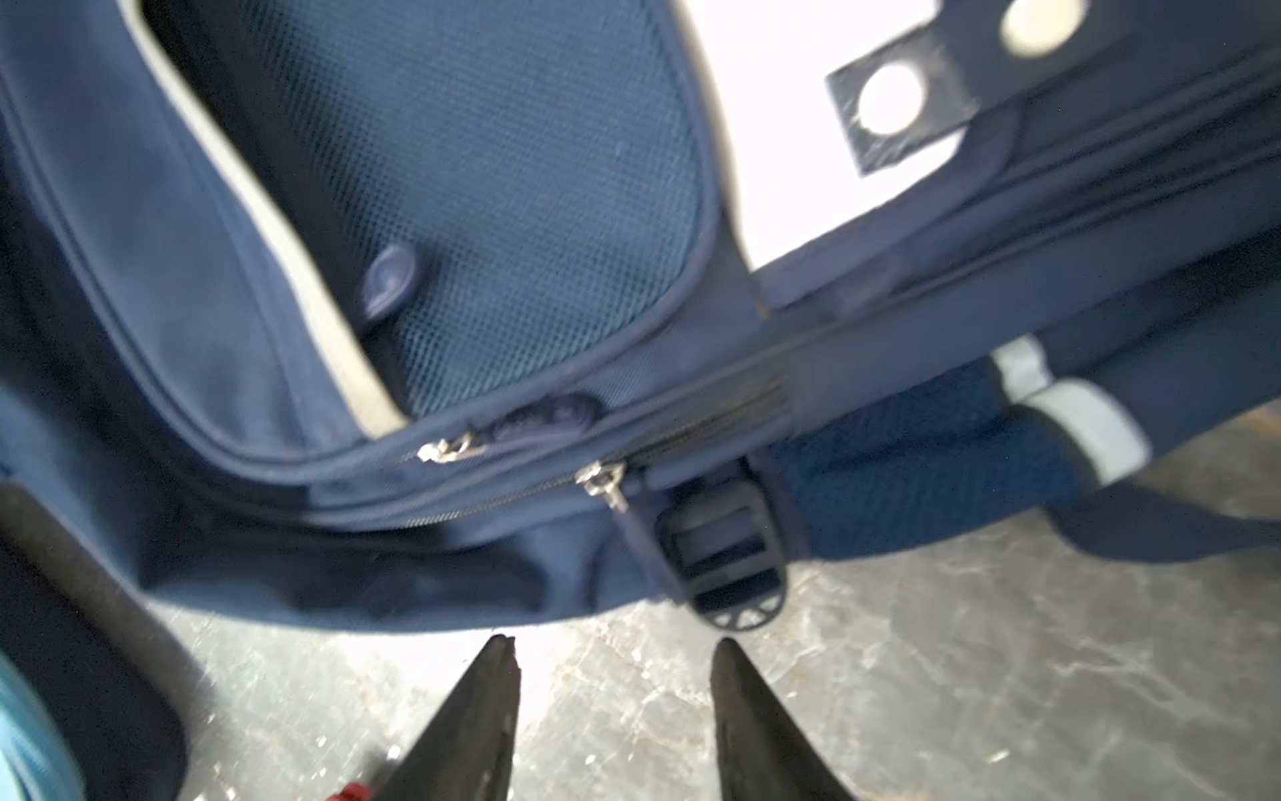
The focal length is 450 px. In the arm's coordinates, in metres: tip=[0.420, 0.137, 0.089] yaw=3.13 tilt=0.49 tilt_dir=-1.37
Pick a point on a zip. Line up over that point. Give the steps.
Zip: pixel (754, 407)
Where the gripper would land: (629, 576)
Offset right in the picture ≈ 0.034 m
Offset up in the picture ≈ 0.049 m
Picture right, in the arm's axes = (cos(yaw), sin(yaw)) = (cos(3.13), sin(3.13)) = (-1.000, 0.012)
Picture up, in the arm's axes = (-sin(yaw), cos(yaw)) = (-0.012, -1.000)
Move = offset right * picture right + offset up * picture up = 0.034 * (-1.000, 0.012) + 0.049 * (-0.012, -1.000) = (-0.035, -0.049) m
Target = tip + move = (0.420, 0.137) + (-0.035, -0.049) = (0.385, 0.088) m
Length of the move = sqrt((-0.035)^2 + (-0.049)^2) = 0.060 m
Lined up to begin with (within 0.02 m)? 0.060 >= 0.02, so no
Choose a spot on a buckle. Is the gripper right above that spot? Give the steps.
Buckle: pixel (718, 535)
Where the gripper would land: (629, 576)
Offset right in the picture ≈ 0.026 m
Offset up in the picture ≈ 0.014 m
Picture right, in the arm's axes = (cos(yaw), sin(yaw)) = (cos(3.13), sin(3.13)) = (-1.000, 0.012)
Picture up, in the arm's axes = (-sin(yaw), cos(yaw)) = (-0.012, -1.000)
Move = offset right * picture right + offset up * picture up = 0.026 * (-1.000, 0.012) + 0.014 * (-0.012, -1.000) = (-0.026, -0.014) m
Target = tip + move = (0.420, 0.137) + (-0.026, -0.014) = (0.394, 0.123) m
Length of the move = sqrt((-0.026)^2 + (-0.014)^2) = 0.030 m
Lined up (within 0.02 m)? 0.030 >= 0.02, so no
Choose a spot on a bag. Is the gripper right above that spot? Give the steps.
Bag: pixel (415, 360)
Where the gripper would land: (629, 576)
Offset right in the picture ≈ -0.046 m
Offset up in the picture ≈ 0.059 m
Picture right, in the arm's axes = (cos(yaw), sin(yaw)) = (cos(3.13), sin(3.13)) = (-1.000, 0.012)
Picture up, in the arm's axes = (-sin(yaw), cos(yaw)) = (-0.012, -1.000)
Move = offset right * picture right + offset up * picture up = -0.046 * (-1.000, 0.012) + 0.059 * (-0.012, -1.000) = (0.045, -0.060) m
Target = tip + move = (0.420, 0.137) + (0.045, -0.060) = (0.465, 0.077) m
Length of the move = sqrt(0.045^2 + (-0.060)^2) = 0.075 m
Lined up (within 0.02 m)? 0.075 >= 0.02, so no
